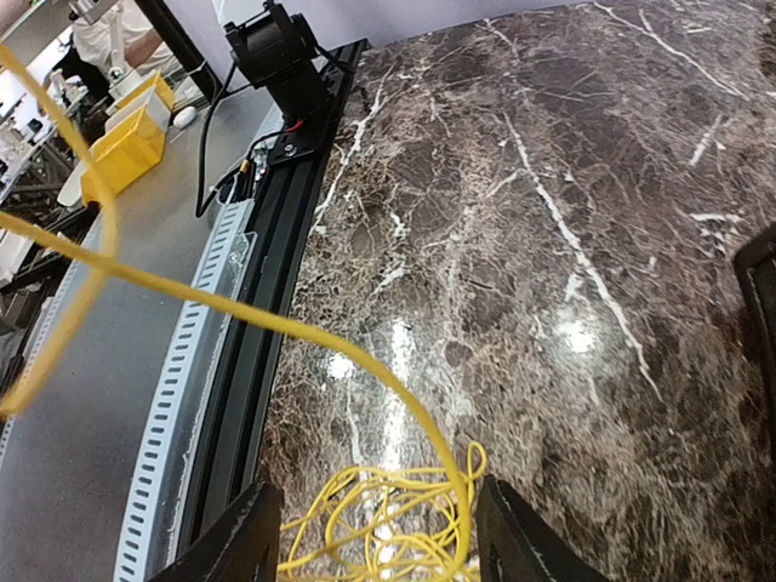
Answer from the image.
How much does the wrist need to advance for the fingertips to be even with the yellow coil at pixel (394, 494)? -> About 7.8 cm.
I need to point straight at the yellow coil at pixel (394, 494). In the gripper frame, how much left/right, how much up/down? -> Right: 0.9 cm; down: 10.1 cm.
